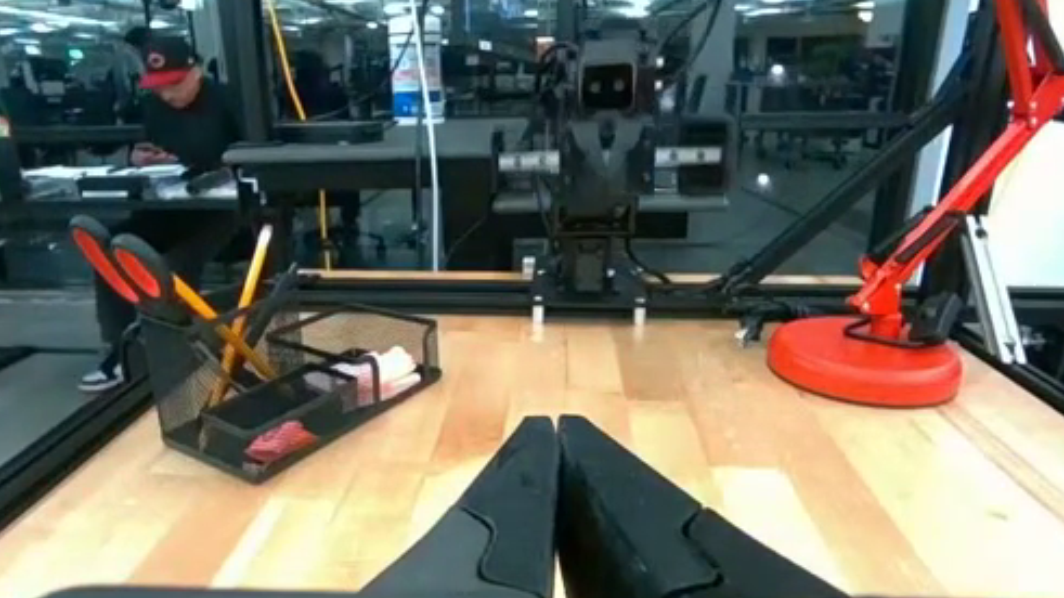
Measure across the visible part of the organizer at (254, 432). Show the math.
Physical size ≈ 22.5 cm
Opposite edges: (156, 406), (438, 372)
Size in the image = √((438 − 156)² + (406 − 372)²) = 284 px
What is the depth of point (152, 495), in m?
0.447
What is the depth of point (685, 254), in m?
1.077
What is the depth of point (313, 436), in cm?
49.5
